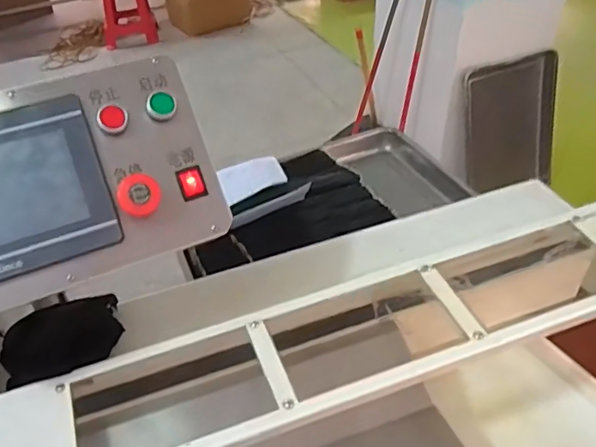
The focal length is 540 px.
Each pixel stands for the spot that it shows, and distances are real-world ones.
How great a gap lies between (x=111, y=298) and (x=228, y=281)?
5.98 inches

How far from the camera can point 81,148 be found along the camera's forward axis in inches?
18.90

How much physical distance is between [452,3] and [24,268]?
71.47 inches

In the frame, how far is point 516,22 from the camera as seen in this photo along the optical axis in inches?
77.13

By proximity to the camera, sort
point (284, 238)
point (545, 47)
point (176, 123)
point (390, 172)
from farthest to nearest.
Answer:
1. point (545, 47)
2. point (390, 172)
3. point (284, 238)
4. point (176, 123)

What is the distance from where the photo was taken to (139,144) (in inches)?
20.15

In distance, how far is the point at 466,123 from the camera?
6.907 feet

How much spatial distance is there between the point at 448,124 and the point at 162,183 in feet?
5.833

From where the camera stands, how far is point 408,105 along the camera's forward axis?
2.144 meters

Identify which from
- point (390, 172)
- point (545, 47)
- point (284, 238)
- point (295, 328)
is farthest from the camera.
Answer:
point (545, 47)

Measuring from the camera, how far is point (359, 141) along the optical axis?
1312mm

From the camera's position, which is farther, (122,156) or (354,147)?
(354,147)

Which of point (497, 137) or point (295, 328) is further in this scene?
point (497, 137)

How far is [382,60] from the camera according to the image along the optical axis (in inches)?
90.56

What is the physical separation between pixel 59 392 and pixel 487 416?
22.61 inches

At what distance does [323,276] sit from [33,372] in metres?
0.375

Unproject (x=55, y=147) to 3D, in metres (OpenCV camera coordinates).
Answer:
(-0.225, -0.070, 0.472)

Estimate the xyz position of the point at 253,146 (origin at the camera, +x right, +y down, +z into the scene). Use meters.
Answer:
(-0.216, -0.365, 2.507)

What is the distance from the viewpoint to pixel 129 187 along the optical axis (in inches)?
18.68

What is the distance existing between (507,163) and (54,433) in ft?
6.791

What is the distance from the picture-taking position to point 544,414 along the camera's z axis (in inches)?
31.58

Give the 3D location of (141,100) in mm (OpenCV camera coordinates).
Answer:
(-158, -124, 522)
